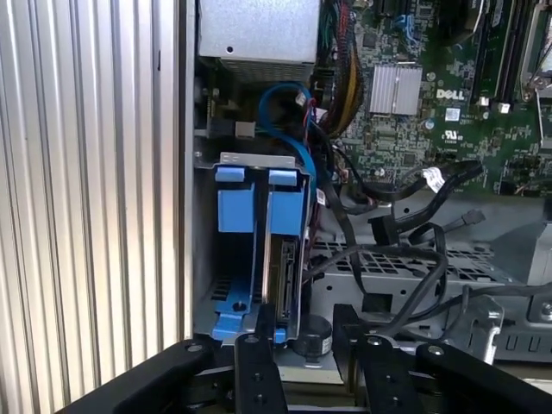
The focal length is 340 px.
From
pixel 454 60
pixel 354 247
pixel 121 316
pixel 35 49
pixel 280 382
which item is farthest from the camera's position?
pixel 121 316

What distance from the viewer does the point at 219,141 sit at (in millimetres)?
231

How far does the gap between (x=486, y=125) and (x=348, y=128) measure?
131 millimetres

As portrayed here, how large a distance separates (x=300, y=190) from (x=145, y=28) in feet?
0.83

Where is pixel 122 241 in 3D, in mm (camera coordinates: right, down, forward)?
(-171, 34, 378)

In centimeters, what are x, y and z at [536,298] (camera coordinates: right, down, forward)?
(21.2, 7.1, 27.4)

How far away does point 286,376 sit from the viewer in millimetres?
217

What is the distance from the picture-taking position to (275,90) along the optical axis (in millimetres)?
249

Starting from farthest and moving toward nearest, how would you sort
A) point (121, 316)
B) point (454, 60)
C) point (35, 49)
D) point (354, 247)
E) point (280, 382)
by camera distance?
point (121, 316)
point (35, 49)
point (454, 60)
point (354, 247)
point (280, 382)

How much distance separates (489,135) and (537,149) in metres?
0.05

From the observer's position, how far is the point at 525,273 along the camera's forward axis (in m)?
0.28

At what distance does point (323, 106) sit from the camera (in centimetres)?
28.7

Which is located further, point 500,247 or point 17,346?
point 17,346

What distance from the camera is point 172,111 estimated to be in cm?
34.7

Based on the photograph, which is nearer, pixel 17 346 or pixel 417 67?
pixel 417 67

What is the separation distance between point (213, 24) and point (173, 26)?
0.617 feet

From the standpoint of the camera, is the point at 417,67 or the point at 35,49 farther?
the point at 35,49

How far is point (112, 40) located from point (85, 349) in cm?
35.1

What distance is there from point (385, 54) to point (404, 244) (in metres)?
0.18

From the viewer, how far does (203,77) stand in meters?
0.20

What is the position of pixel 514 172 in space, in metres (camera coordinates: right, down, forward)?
(0.235, -0.038, 0.333)

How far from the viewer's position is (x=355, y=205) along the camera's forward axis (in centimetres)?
34.1

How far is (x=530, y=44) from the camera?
0.30 m
